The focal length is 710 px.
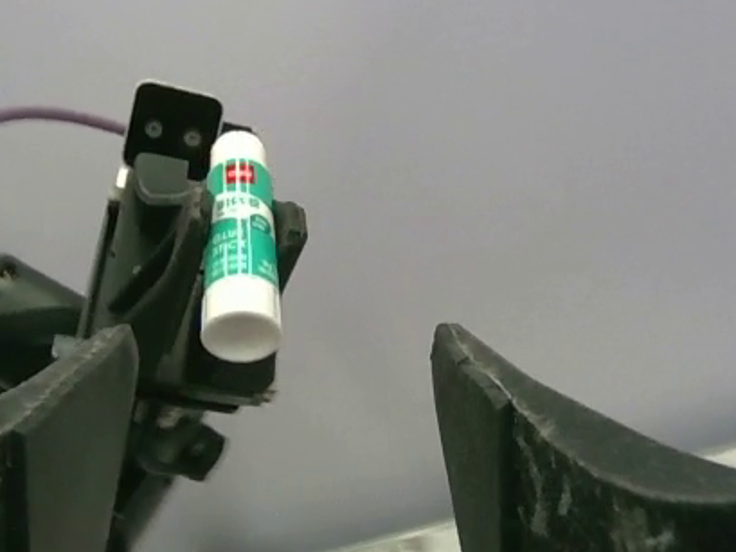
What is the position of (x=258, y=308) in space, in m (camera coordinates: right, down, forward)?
(-0.026, 0.008, 0.166)

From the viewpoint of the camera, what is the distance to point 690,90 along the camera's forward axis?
2.378ft

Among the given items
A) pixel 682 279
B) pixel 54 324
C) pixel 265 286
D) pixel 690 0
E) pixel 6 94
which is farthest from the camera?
pixel 682 279

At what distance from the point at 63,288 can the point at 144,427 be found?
86 millimetres

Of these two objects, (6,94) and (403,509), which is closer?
(6,94)

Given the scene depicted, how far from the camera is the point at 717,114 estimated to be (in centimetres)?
74.0

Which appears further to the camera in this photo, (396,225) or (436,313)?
(436,313)

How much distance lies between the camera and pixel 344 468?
2.643 feet

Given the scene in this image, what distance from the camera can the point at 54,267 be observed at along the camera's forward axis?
0.665 metres

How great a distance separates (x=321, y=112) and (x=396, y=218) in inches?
5.16

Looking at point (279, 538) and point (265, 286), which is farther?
point (279, 538)

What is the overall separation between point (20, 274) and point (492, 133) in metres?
0.487

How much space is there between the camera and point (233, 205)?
0.614ft

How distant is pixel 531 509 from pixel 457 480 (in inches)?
1.77

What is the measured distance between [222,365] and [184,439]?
0.101m

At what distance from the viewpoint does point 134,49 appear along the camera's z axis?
0.601 m

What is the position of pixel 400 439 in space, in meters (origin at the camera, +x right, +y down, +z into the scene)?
(0.035, 0.183, 0.806)

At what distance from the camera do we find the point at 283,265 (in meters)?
0.193

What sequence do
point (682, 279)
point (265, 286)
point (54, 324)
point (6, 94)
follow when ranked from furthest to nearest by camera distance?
point (682, 279), point (6, 94), point (54, 324), point (265, 286)

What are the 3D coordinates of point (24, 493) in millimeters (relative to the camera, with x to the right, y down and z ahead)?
(-45, 29, 90)

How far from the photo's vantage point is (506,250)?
74.7cm

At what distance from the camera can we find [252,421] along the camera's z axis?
762mm
